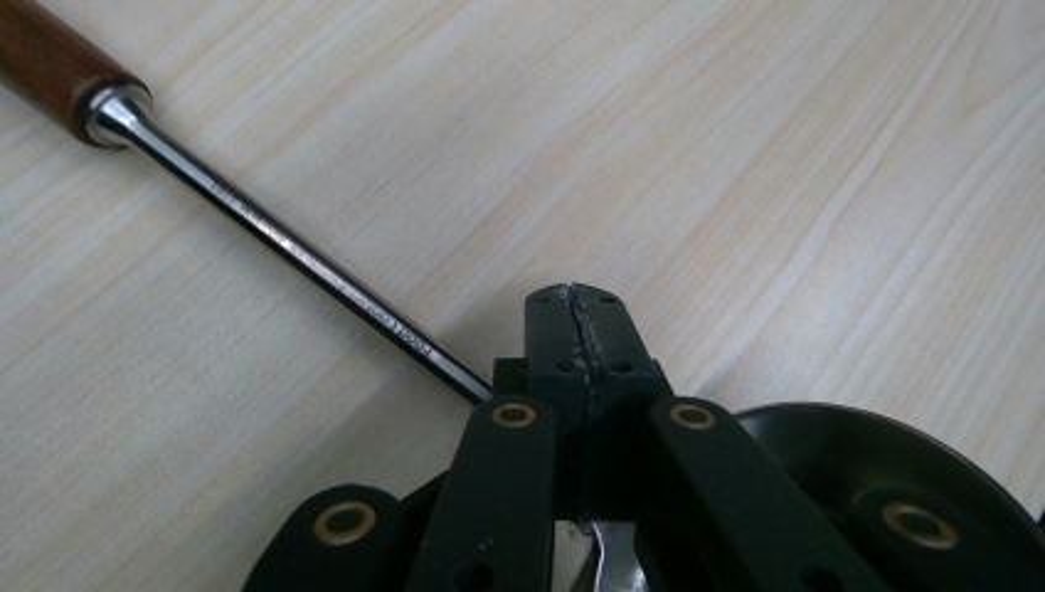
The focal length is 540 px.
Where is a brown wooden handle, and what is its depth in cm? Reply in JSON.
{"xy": [55, 67], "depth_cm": 10.5}
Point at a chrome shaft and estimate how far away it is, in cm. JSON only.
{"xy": [121, 127], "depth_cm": 11.0}
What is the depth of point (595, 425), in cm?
7.8
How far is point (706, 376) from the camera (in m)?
0.13
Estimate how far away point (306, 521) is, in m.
0.06
